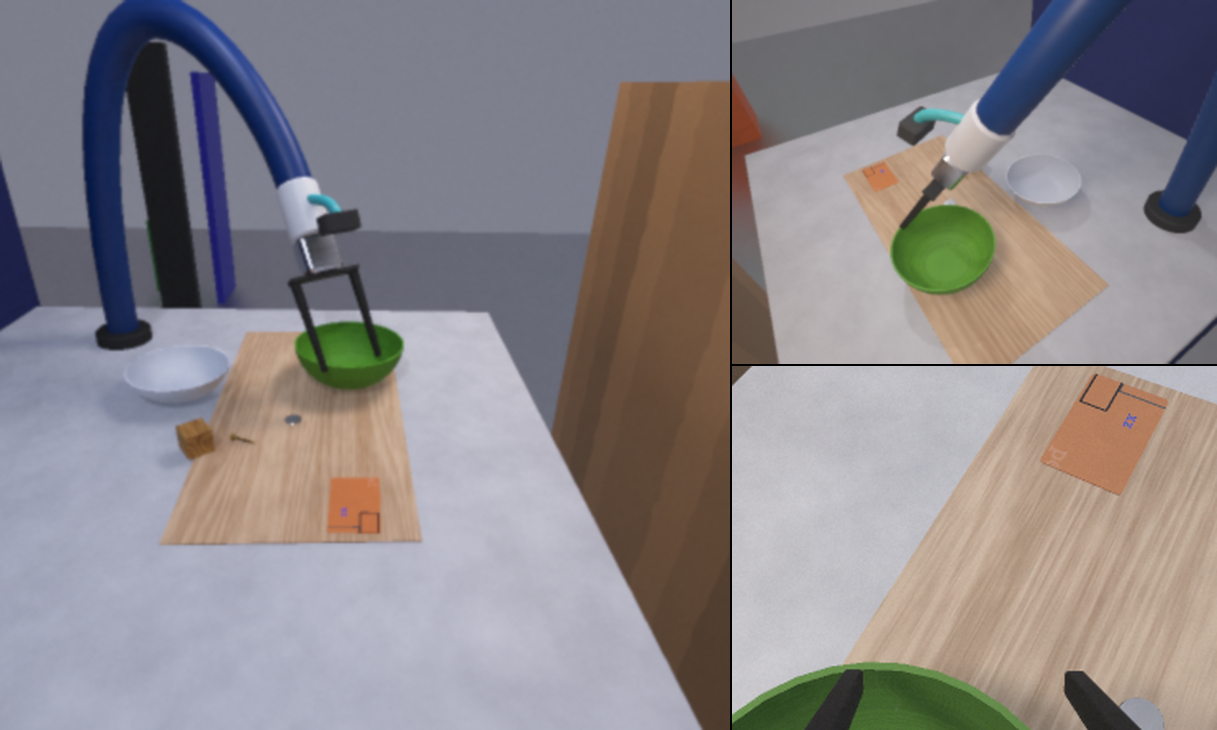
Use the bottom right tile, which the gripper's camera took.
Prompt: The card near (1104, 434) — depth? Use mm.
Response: About 303 millimeters.

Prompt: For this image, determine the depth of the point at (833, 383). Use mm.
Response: About 323 millimeters.

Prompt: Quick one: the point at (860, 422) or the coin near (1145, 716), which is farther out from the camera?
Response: The point at (860, 422).

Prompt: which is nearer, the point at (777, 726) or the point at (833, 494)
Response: The point at (777, 726).

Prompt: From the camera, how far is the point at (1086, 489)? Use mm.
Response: About 283 millimeters.

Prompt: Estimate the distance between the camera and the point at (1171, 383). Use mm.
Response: About 329 millimeters.

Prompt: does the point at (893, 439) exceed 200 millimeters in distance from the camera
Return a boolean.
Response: True

